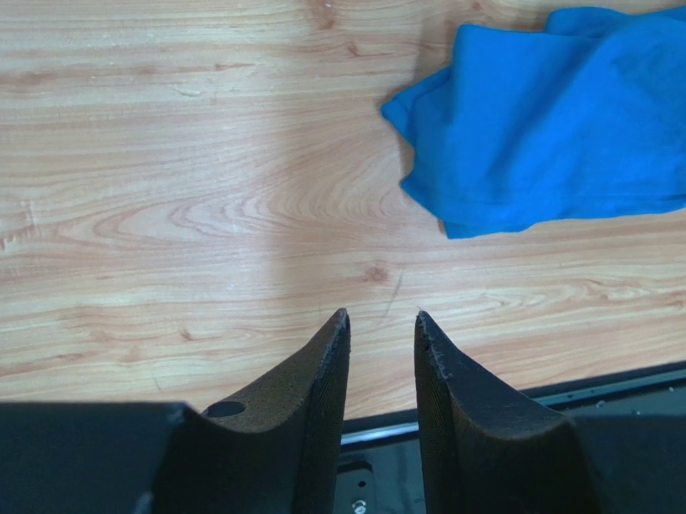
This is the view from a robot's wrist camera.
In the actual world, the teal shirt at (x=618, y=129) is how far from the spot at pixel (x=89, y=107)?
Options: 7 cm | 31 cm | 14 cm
31 cm
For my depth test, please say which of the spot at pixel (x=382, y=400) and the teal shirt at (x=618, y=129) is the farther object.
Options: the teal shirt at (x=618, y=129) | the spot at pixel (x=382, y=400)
the spot at pixel (x=382, y=400)
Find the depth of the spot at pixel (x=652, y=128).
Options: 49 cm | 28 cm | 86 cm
28 cm
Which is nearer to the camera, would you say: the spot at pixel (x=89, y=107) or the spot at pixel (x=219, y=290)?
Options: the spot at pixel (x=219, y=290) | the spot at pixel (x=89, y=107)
the spot at pixel (x=89, y=107)
